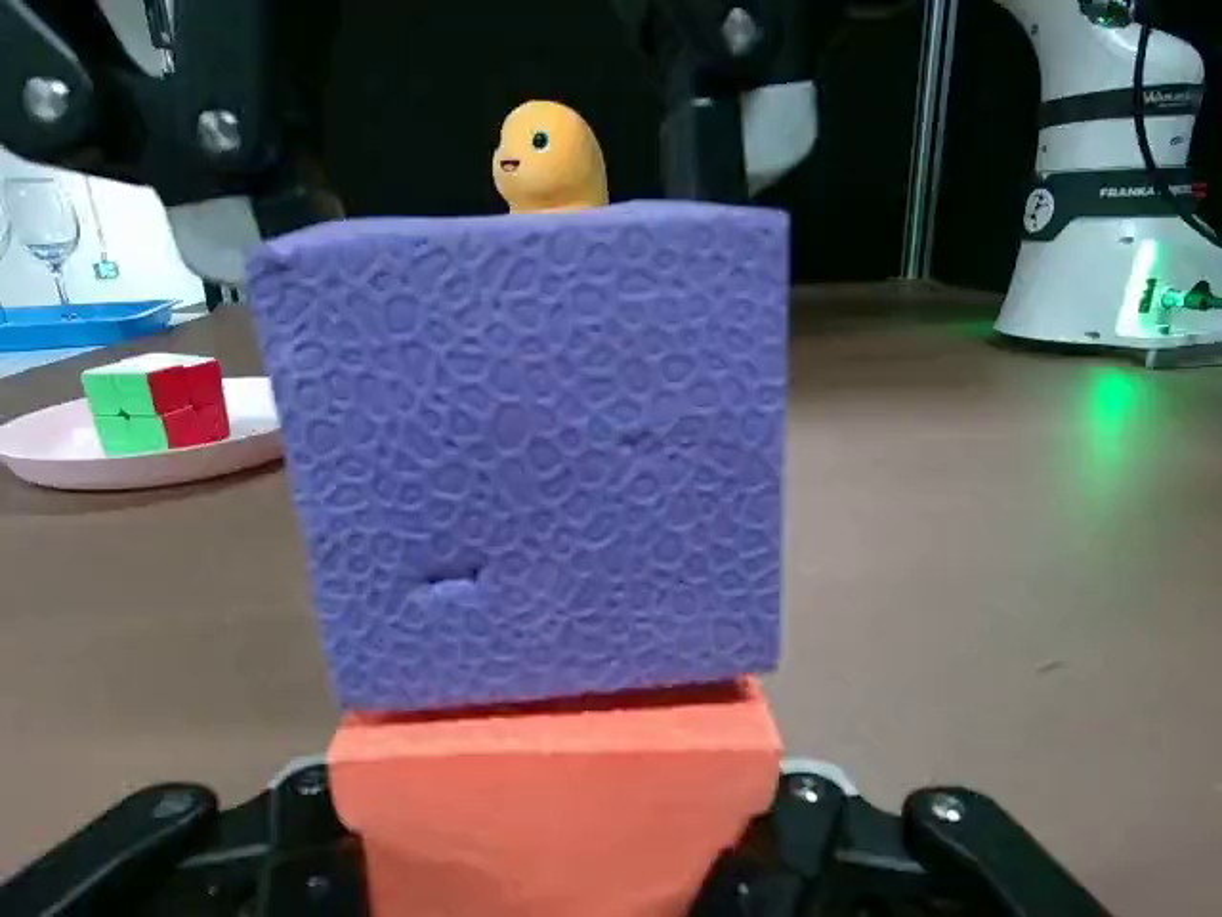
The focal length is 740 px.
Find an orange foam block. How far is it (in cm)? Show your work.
Pixel: (556, 805)
Edges: (358, 833), (772, 791)
Size in pixels = √((772 − 358)² + (833 − 791)²) = 416 px
Real size ≈ 5.3 cm
Distance = focal length × real size ÷ size in pixels = 740 × 5.3 ÷ 416 = 9.4 cm
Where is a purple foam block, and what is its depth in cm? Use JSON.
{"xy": [526, 449], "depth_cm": 8.1}
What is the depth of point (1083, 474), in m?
0.369
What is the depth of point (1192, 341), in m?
0.608
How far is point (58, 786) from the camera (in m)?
0.181
